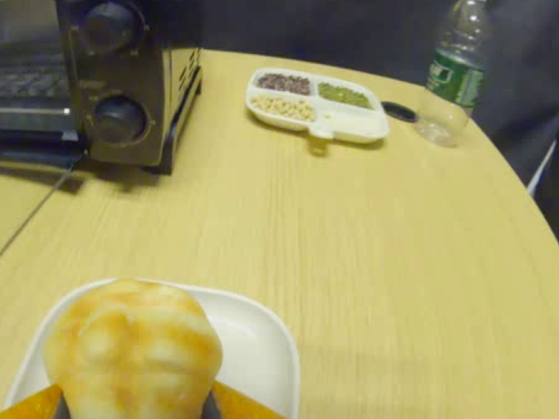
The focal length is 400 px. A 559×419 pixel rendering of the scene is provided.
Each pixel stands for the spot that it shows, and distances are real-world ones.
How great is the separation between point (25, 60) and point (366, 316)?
47.9cm

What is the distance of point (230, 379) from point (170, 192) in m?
0.166

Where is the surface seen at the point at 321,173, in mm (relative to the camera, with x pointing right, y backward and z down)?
(37, -340, -34)

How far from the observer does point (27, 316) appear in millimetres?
183

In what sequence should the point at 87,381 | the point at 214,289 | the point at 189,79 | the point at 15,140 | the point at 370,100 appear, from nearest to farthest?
the point at 87,381, the point at 214,289, the point at 15,140, the point at 189,79, the point at 370,100

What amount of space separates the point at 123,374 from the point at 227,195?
201 millimetres

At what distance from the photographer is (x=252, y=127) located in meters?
0.383

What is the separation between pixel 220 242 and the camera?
257mm

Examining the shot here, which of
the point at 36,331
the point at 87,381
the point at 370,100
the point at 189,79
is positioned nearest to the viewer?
the point at 87,381

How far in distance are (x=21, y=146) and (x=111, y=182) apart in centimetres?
8.4

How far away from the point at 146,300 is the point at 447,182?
0.328 metres

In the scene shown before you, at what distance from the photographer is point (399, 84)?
571mm

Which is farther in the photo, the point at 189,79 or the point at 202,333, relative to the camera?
the point at 189,79

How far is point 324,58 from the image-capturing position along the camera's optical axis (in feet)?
2.193

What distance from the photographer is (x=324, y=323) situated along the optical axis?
22.1 centimetres

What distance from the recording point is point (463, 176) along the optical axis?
384 mm

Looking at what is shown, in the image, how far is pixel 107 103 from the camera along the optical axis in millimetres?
246

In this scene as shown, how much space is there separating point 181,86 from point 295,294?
0.203 m

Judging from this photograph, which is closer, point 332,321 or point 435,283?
point 332,321

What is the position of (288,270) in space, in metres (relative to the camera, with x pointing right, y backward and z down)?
(0.006, -0.248, 0.043)

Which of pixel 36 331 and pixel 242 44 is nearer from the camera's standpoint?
pixel 36 331

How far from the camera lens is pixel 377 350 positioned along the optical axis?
8.36 inches

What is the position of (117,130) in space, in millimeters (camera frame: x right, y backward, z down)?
(-110, -255, -64)
